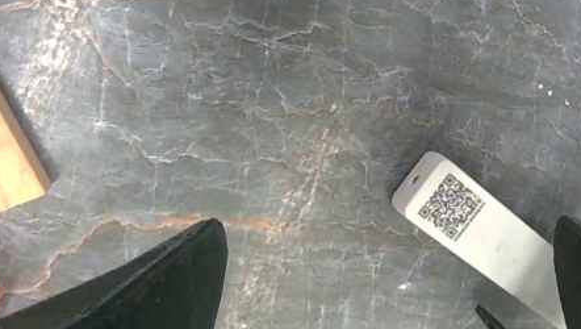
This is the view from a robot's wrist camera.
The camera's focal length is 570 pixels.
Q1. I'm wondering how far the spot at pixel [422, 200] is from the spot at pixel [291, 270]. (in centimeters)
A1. Straight line: 7 cm.

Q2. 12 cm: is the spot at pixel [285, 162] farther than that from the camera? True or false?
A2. True

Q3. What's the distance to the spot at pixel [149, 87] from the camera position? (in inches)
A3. Roughly 10 in from the viewpoint.

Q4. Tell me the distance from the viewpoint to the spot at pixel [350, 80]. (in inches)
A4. Close to 11 in.

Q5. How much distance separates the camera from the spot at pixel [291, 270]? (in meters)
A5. The camera is 0.29 m from the spot at pixel [291, 270].

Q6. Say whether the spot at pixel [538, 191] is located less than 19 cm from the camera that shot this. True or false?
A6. False

